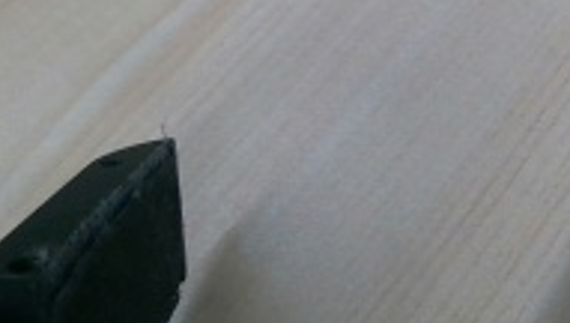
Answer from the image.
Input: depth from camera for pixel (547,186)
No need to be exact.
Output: 11cm
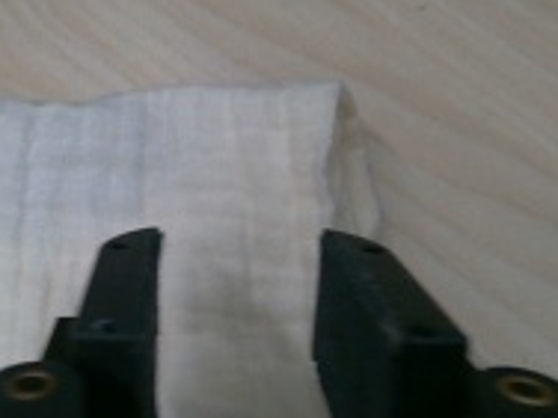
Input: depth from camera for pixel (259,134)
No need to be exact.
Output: 14cm
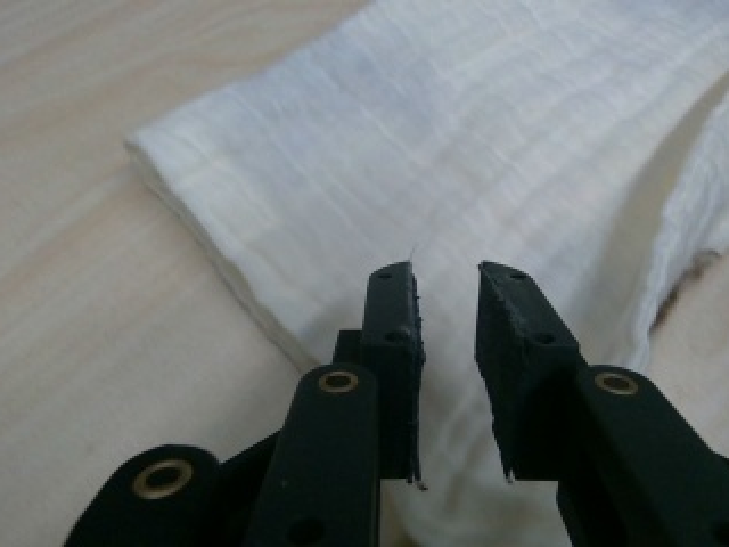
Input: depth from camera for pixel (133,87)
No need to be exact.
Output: 17cm
